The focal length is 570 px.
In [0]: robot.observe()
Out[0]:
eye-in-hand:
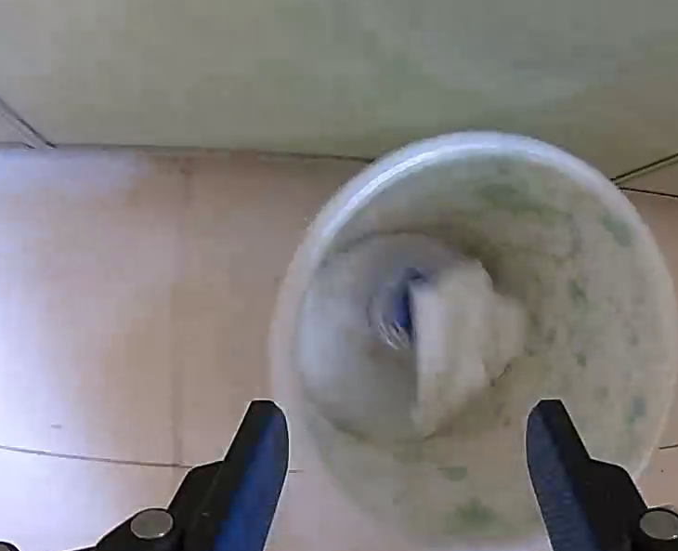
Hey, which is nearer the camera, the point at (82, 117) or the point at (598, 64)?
the point at (598, 64)
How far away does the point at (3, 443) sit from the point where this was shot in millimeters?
310 millimeters
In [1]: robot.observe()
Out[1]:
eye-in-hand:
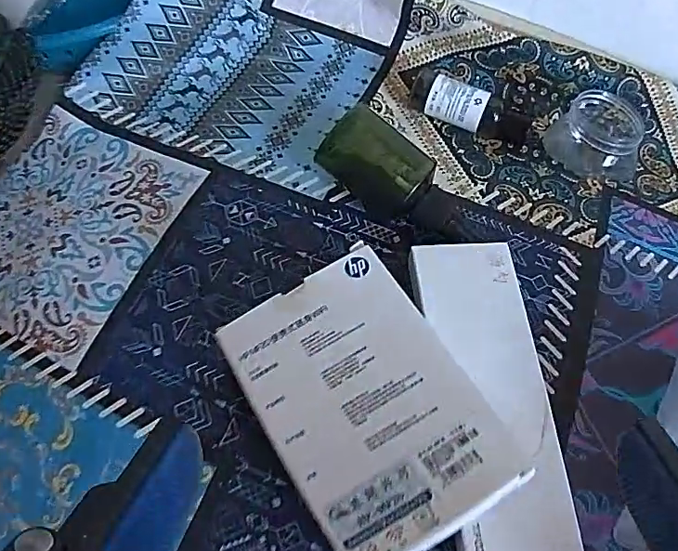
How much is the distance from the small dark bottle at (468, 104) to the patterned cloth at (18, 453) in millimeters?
297 millimeters
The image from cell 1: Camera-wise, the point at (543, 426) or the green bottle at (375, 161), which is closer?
the point at (543, 426)
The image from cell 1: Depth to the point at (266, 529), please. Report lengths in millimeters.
210 millimeters
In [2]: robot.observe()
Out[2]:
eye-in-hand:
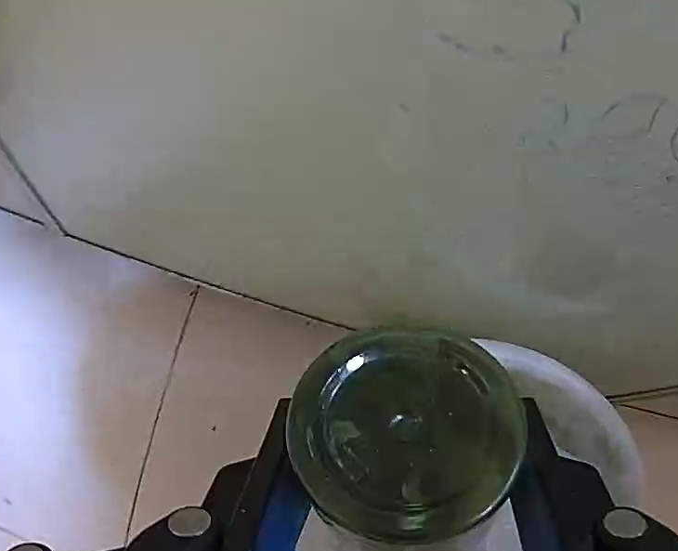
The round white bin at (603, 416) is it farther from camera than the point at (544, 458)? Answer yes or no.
yes
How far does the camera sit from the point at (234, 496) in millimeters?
87 millimeters
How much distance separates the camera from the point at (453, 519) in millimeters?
86 millimeters
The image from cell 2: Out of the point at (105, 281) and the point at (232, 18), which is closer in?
the point at (232, 18)
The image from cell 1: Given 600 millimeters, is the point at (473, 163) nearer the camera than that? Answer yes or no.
yes
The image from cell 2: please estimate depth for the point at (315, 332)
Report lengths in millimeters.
315 millimeters
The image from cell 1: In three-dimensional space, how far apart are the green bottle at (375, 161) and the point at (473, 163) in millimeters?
83 millimeters
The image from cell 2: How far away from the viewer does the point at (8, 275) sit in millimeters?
299 millimeters
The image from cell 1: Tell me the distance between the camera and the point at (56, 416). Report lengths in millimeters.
228 millimeters
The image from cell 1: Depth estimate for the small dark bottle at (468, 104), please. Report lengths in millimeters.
314 millimeters
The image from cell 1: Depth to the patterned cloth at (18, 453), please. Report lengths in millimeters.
217 millimeters
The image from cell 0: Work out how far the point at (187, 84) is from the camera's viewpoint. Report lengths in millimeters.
275 millimeters
